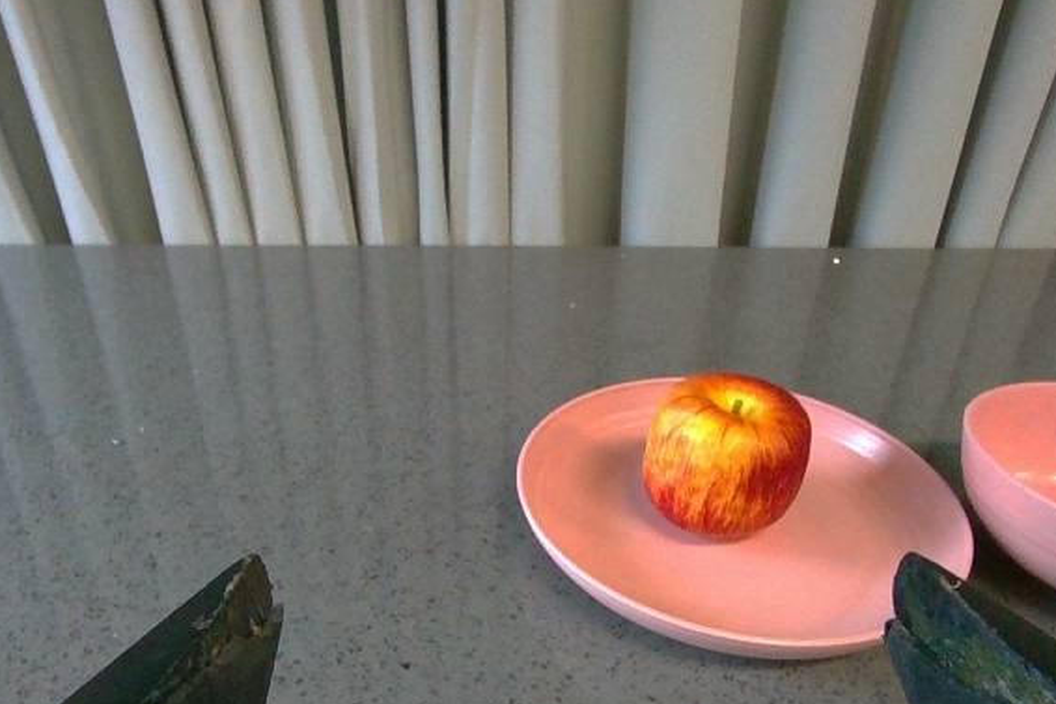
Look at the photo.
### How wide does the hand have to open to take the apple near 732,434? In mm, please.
approximately 65 mm

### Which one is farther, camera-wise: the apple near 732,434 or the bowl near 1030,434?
the bowl

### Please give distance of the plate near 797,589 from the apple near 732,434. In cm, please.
approximately 7.2 cm

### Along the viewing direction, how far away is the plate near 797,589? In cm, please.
approximately 30.9 cm

